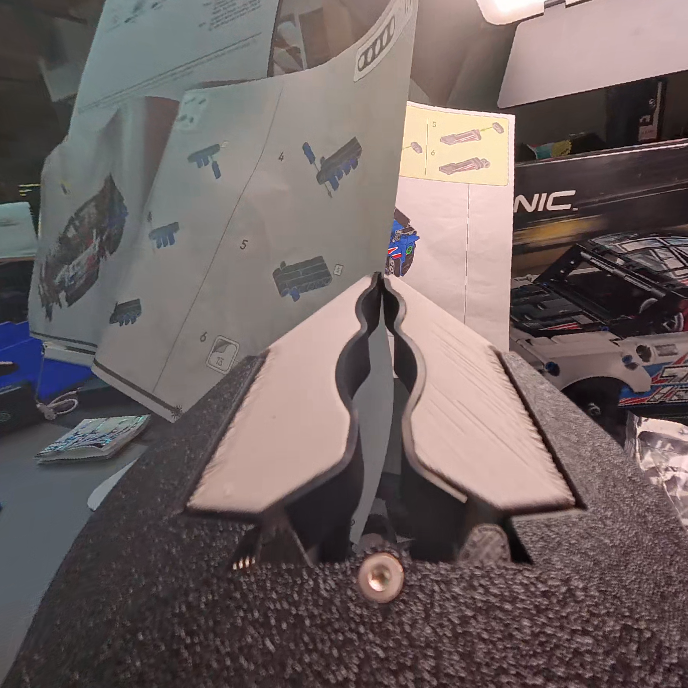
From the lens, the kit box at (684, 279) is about 9.5 in away.
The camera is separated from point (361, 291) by 4.7 in.
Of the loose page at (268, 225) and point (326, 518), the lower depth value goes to point (326, 518).
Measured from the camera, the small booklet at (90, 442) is 21.5 in away.
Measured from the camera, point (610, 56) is 9.8 in away.
